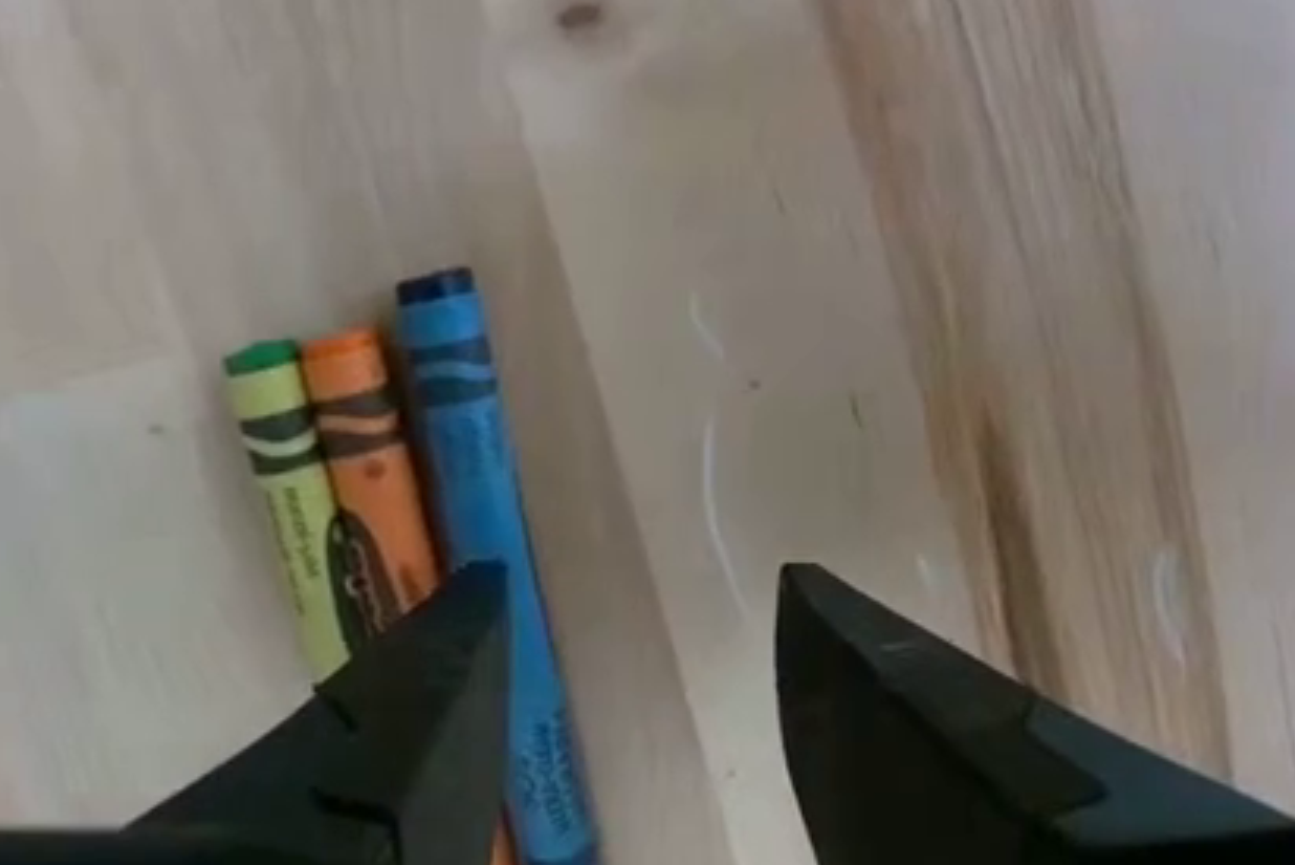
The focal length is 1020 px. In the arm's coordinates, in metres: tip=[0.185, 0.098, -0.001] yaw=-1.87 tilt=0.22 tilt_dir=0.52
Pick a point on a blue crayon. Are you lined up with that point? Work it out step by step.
Blue crayon: at (441, 322)
Going straight down, the gripper lands at: (665, 596)
Offset right in the image: about -0.023 m
Offset up in the image: about 0.032 m
Image right, in the arm's axes = (cos(yaw), sin(yaw)) = (cos(-1.87), sin(-1.87)) = (-0.295, -0.956)
Image up, in the arm's axes = (-sin(yaw), cos(yaw)) = (0.956, -0.295)
Move = offset right * image right + offset up * image up = -0.023 * (-0.295, -0.956) + 0.032 * (0.956, -0.295) = (0.037, 0.013) m
Goal = tip + move = (0.185, 0.098) + (0.037, 0.013) = (0.222, 0.111) m
Distance to move = sqrt(0.037^2 + 0.013^2) = 0.039 m
Lined up (within 0.02 m)? 0.039 >= 0.02, so no
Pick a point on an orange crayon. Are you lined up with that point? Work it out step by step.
Orange crayon: at (388, 558)
Going straight down, the gripper lands at: (665, 596)
Offset right in the image: about -0.030 m
Offset up in the image: about 0.005 m
Image right, in the arm's axes = (cos(yaw), sin(yaw)) = (cos(-1.87), sin(-1.87)) = (-0.295, -0.956)
Image up, in the arm's axes = (-sin(yaw), cos(yaw)) = (0.956, -0.295)
Move = offset right * image right + offset up * image up = -0.030 * (-0.295, -0.956) + 0.005 * (0.956, -0.295) = (0.014, 0.027) m
Goal = tip + move = (0.185, 0.098) + (0.014, 0.027) = (0.199, 0.125) m
Distance to move = sqrt(0.014^2 + 0.027^2) = 0.030 m
Lined up (within 0.02 m)? 0.030 >= 0.02, so no
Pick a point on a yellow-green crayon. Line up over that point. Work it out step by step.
Yellow-green crayon: at (262, 372)
Going straight down, the gripper lands at: (665, 596)
Offset right in the image: about -0.042 m
Offset up in the image: about 0.026 m
Image right, in the arm's axes = (cos(yaw), sin(yaw)) = (cos(-1.87), sin(-1.87)) = (-0.295, -0.956)
Image up, in the arm's axes = (-sin(yaw), cos(yaw)) = (0.956, -0.295)
Move = offset right * image right + offset up * image up = -0.042 * (-0.295, -0.956) + 0.026 * (0.956, -0.295) = (0.037, 0.032) m
Goal = tip + move = (0.185, 0.098) + (0.037, 0.032) = (0.222, 0.130) m
Distance to move = sqrt(0.037^2 + 0.032^2) = 0.049 m
Lined up to begin with (within 0.02 m)? 0.049 >= 0.02, so no
